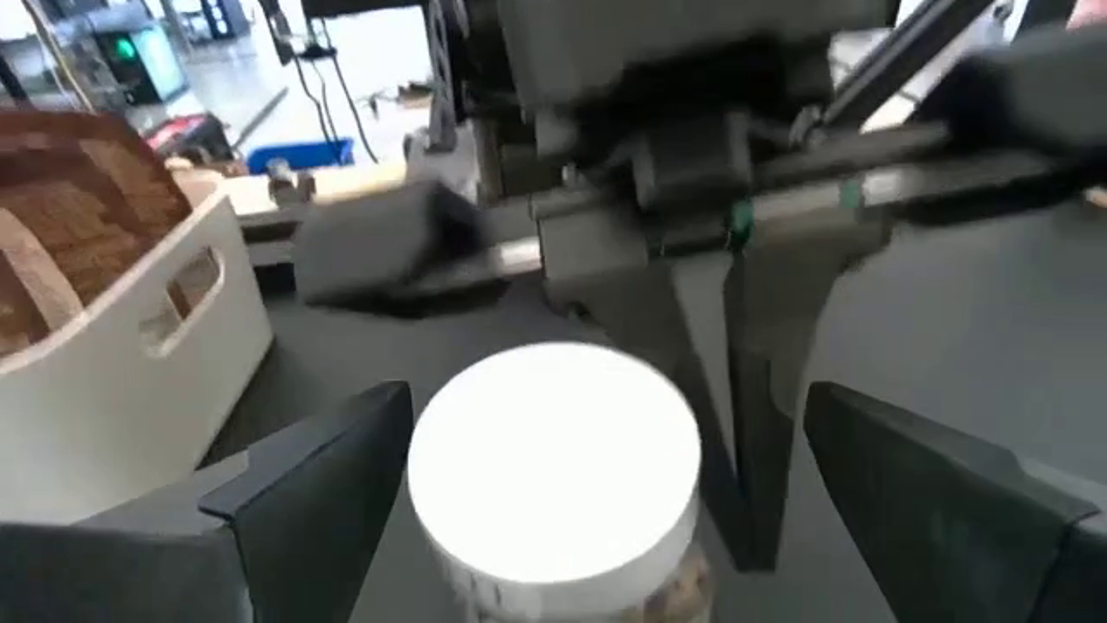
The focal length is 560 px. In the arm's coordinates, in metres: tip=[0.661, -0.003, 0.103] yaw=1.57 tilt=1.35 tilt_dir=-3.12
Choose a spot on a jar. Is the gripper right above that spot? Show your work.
Jar: at (554, 454)
Where the gripper would land: (609, 415)
Error right in the picture ~ -0.010 m
Error up in the picture ~ -0.022 m
Picture right, in the arm's axes = (cos(yaw), sin(yaw)) = (cos(1.57), sin(1.57)) = (0.001, 1.000)
Picture up, in the arm's axes = (-sin(yaw), cos(yaw)) = (-1.000, 0.001)
Move = error right * picture right + error up * picture up = -0.010 * (0.001, 1.000) + (-0.022) * (-1.000, 0.001) = (0.022, -0.010) m
New position = tip + move = (0.661, -0.003) + (0.022, -0.010) = (0.683, -0.013) m
Distance to move = sqrt(0.022**2 + (-0.010)**2) = 0.024 m
Lined up (within 0.02 m)? 0.024 >= 0.02, so no
